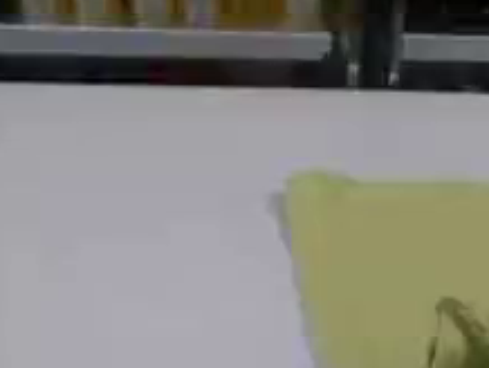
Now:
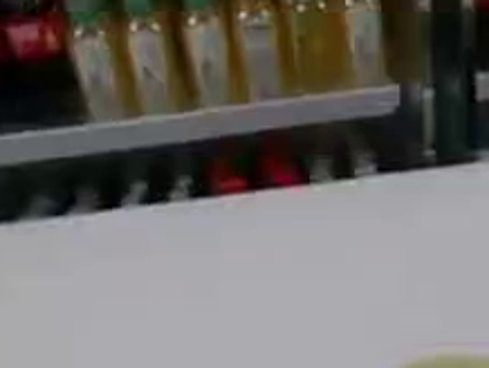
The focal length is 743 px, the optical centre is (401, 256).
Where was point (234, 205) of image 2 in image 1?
[157, 92]
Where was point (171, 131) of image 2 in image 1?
[103, 43]
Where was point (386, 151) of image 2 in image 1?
hidden
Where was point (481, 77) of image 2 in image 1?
[409, 38]
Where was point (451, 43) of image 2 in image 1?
[384, 4]
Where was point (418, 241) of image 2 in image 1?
[309, 140]
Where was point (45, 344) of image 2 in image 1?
out of view
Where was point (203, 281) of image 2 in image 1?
[108, 145]
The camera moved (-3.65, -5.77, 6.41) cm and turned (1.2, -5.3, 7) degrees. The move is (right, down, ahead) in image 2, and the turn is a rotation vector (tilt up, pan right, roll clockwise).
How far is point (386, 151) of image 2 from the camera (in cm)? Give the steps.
In image 1: hidden, so can't triangulate
Estimated depth ~ 124.2 cm
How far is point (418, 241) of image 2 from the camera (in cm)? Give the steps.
In image 1: (309, 140)
Lens distortion: small
Without the rotation = (309, 140) rotated by (-1.2, 5.3, -7) degrees = (366, 164)
Disparity in y = 164 - 241 = -77 px
Pixels from centre = 164 - 256 = -92 px
Depth = (focal length * move down - pixels from centre * move ahead) / disparity = (743 * (-5.77) - (-92) * 6.41) / (-77) = (-4287.11 - (-589.72)) / (-77) = -3697.39 / (-77) = 48.0 cm
